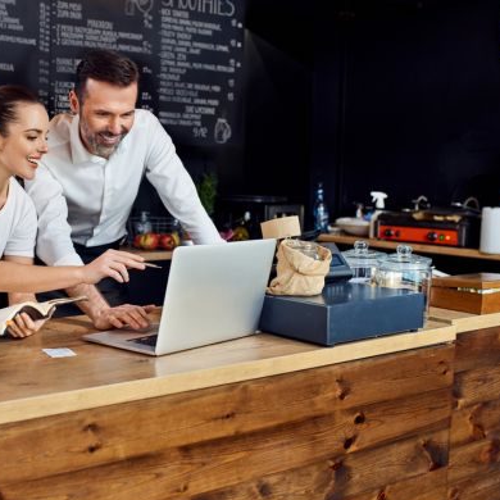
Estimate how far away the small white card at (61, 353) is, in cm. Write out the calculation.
Edges: (44, 353), (74, 352)
Physical span ≈ 7.0 cm
Apparent span = √((74 - 44)² + (353 - 352)²) = 30 px
Focal length ≈ 830 px
Depth = focal length × physical span / apparent span = 830 × 7.0 / 30 = 193.7 cm
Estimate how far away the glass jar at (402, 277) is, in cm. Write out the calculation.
Edges: (373, 266), (429, 303)
Physical span ≈ 18.8 cm
Apparent span = √((429 - 373)² + (303 - 266)²) = 67 px
Depth = focal length × physical span / apparent span = 830 × 18.8 / 67 = 232.9 cm
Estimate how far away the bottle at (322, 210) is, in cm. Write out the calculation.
Edges: (319, 182), (321, 232)
Physical span ≈ 33.6 cm
Apparent span = √((321 - 319)² + (232 - 182)²) = 50 px
Depth = focal length × physical span / apparent span = 830 × 33.6 / 50 = 557.8 cm
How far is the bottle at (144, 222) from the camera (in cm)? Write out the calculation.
Edges: (143, 210), (143, 233)
Physical span ≈ 13.3 cm
Apparent span = 233 - 210 = 23 px
Depth = focal length × physical span / apparent span = 830 × 13.3 / 23 = 480.0 cm
